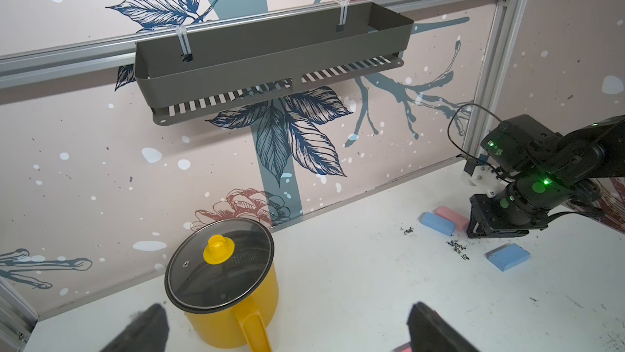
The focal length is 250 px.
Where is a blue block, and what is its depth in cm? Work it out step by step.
Pixel: (512, 255)
Endpoints: (493, 264), (524, 249)
Size in pixels = √((524 - 493)² + (264 - 249)²) = 34 px
Actual size ≈ 6.5 cm
Distance from the camera = focal length · actual size / size in pixels = 250 · 6.5 / 34 = 47.8 cm
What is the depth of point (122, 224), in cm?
51.1
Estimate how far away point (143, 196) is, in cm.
50.3
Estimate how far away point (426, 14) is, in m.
0.549
